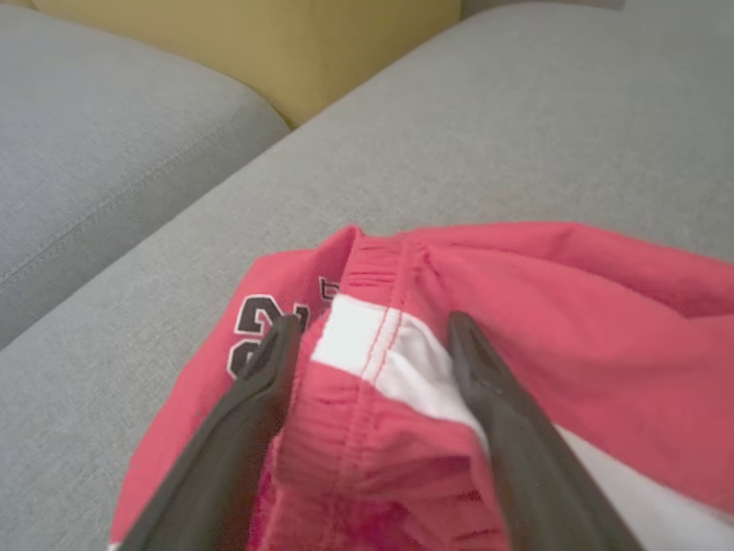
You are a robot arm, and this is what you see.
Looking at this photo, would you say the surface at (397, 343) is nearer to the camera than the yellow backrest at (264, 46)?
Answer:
Yes
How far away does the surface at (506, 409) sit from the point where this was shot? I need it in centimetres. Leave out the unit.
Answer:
7.2
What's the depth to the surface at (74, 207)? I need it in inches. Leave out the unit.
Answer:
14.0
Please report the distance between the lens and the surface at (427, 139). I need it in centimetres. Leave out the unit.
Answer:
27.7
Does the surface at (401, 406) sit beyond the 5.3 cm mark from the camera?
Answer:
Yes
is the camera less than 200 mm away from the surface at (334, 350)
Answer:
Yes
